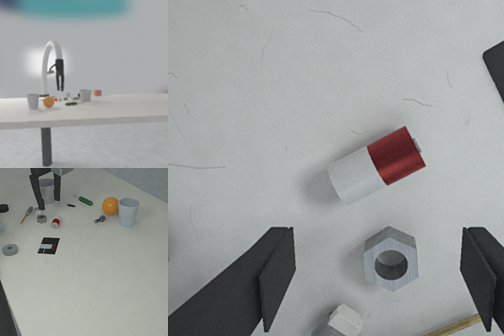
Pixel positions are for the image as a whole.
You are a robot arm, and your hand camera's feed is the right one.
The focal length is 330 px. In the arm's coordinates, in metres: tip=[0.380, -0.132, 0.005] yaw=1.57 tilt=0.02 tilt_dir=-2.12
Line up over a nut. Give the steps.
Nut: at (394, 272)
Going straight down, the gripper lands at: (380, 193)
Gap right in the picture ≈ 0.010 m
Gap up in the picture ≈ -0.051 m
Picture right, in the arm's axes = (cos(yaw), sin(yaw)) = (cos(1.57), sin(1.57)) = (0.001, 1.000)
Picture up, in the arm's axes = (-sin(yaw), cos(yaw)) = (-1.000, 0.001)
Move = gap right × picture right + gap up × picture up = 0.010 × (0.001, 1.000) + (-0.051) × (-1.000, 0.001) = (0.051, 0.010) m
New position = tip + move = (0.380, -0.132) + (0.051, 0.010) = (0.431, -0.122) m
Distance to move = √(0.051² + 0.010²) = 0.052 m
Lined up to begin with (within 0.02 m)? 0.052 ≥ 0.02, so no
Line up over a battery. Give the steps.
Battery: at (376, 166)
Going straight down, the gripper lands at: (380, 193)
Gap right in the picture ≈ -0.002 m
Gap up in the picture ≈ 0.023 m
Picture right, in the arm's axes = (cos(yaw), sin(yaw)) = (cos(1.57), sin(1.57)) = (0.001, 1.000)
Picture up, in the arm's axes = (-sin(yaw), cos(yaw)) = (-1.000, 0.001)
Move = gap right × picture right + gap up × picture up = -0.002 × (0.001, 1.000) + 0.023 × (-1.000, 0.001) = (-0.023, -0.002) m
New position = tip + move = (0.380, -0.132) + (-0.023, -0.002) = (0.357, -0.134) m
Distance to move = √((-0.023)² + (-0.002)²) = 0.023 m
Lined up to begin with (within 0.02 m)? 0.023 ≥ 0.02, so no
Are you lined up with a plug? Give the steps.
Plug: at (340, 323)
Going straight down, the gripper lands at: (380, 193)
Gap right in the picture ≈ -0.025 m
Gap up in the picture ≈ -0.083 m
Picture right, in the arm's axes = (cos(yaw), sin(yaw)) = (cos(1.57), sin(1.57)) = (0.001, 1.000)
Picture up, in the arm's axes = (-sin(yaw), cos(yaw)) = (-1.000, 0.001)
Move = gap right × picture right + gap up × picture up = -0.025 × (0.001, 1.000) + (-0.083) × (-1.000, 0.001) = (0.083, -0.025) m
New position = tip + move = (0.380, -0.132) + (0.083, -0.025) = (0.463, -0.157) m
Distance to move = √(0.083² + (-0.025)²) = 0.087 m
Lined up (within 0.02 m)? 0.087 ≥ 0.02, so no
